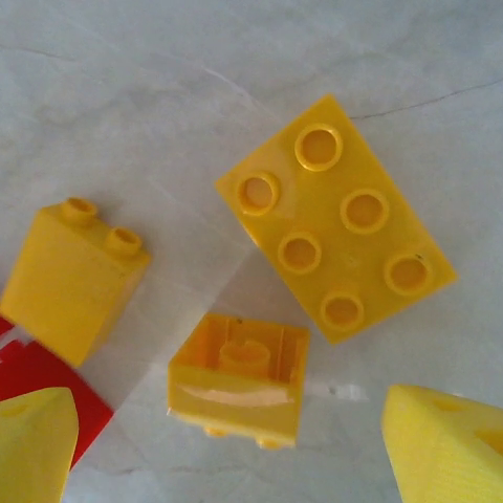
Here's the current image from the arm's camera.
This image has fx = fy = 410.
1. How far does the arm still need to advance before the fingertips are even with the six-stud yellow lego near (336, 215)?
About 14 mm
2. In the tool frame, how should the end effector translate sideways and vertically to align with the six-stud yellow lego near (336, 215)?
23 mm right / 41 mm up
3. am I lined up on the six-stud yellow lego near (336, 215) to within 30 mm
Nope
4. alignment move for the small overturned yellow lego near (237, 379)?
2 mm right / 5 mm up
